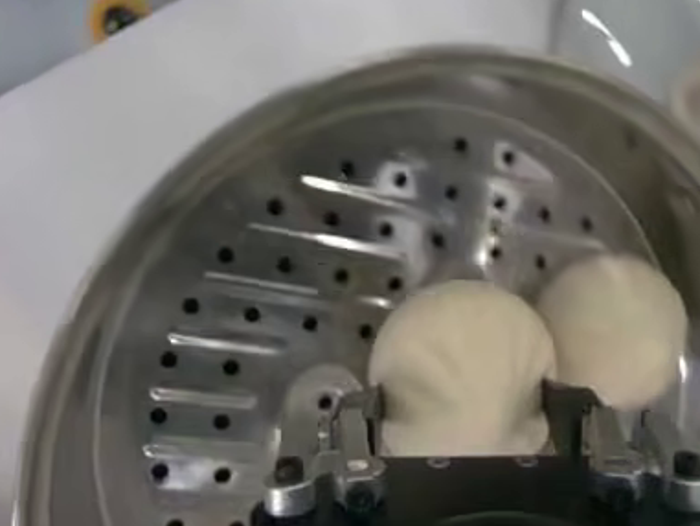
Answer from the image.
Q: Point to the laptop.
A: I don't see a laptop.
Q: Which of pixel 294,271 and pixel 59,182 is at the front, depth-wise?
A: The nearer one is pixel 294,271.
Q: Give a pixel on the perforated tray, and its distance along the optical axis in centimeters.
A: 225,343, 26.5 cm
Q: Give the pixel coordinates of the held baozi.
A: 458,370
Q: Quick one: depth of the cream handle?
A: I don't see a cream handle.
